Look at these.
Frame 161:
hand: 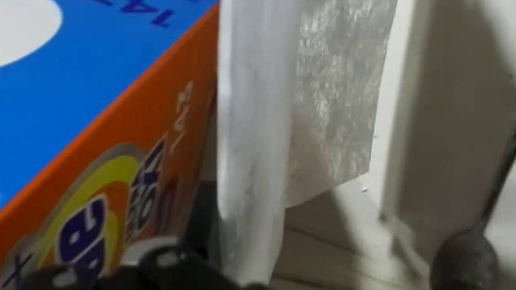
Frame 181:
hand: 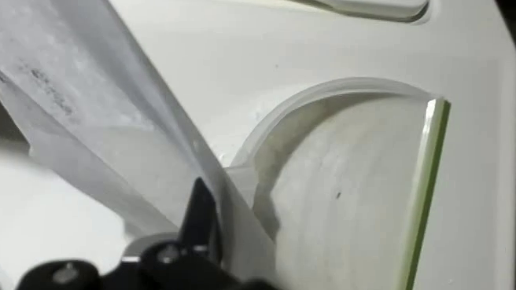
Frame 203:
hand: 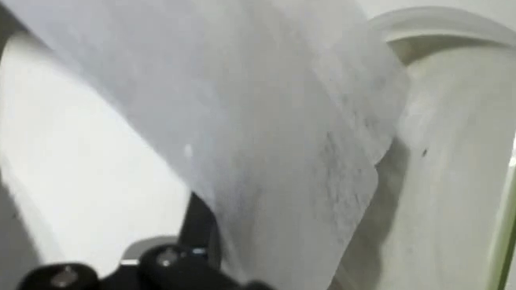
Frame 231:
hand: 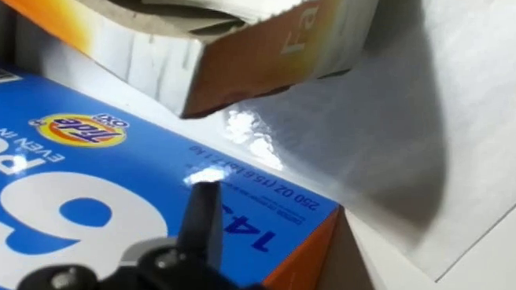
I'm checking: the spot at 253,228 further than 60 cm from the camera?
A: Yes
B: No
B
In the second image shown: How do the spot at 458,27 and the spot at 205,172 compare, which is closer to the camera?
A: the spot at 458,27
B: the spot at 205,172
B
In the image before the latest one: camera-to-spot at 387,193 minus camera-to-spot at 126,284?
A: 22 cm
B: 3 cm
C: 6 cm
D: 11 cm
A
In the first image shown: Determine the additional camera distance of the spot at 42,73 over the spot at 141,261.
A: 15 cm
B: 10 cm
B
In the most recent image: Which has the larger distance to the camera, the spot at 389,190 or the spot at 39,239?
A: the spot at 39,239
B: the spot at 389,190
B
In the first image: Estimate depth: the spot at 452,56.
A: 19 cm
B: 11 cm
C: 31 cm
C
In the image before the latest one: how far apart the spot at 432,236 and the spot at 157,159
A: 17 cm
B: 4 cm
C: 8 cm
A
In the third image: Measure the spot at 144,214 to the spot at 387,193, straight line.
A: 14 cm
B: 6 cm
A
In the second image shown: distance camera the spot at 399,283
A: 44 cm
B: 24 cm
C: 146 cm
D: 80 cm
A
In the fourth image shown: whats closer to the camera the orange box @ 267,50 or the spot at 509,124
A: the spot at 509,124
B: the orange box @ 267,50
B
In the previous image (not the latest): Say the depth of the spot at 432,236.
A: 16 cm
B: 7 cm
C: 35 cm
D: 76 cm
C
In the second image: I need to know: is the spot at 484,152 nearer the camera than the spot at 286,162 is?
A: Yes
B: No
B
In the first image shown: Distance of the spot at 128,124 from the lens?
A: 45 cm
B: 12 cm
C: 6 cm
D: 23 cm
D
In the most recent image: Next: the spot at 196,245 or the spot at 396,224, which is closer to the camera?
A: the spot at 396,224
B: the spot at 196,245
B
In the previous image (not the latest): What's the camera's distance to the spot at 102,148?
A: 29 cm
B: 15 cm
A
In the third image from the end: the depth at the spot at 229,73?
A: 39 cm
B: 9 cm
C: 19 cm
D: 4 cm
A
